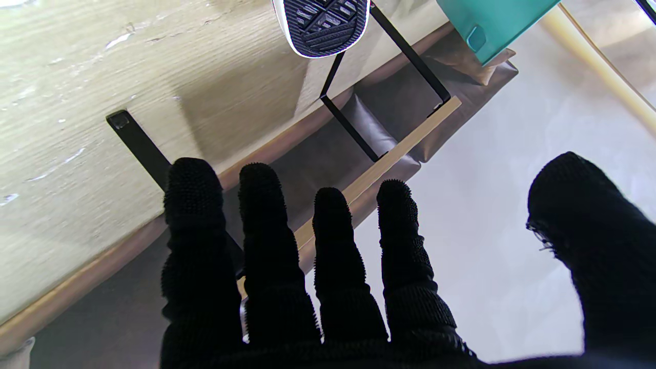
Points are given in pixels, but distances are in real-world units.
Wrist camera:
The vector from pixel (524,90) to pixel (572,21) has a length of 19.0 inches.
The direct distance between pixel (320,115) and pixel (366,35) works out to 6.4 inches.
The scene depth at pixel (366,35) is 16.4 inches.
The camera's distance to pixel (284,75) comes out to 13.2 inches.
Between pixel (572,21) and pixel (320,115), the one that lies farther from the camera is pixel (572,21).
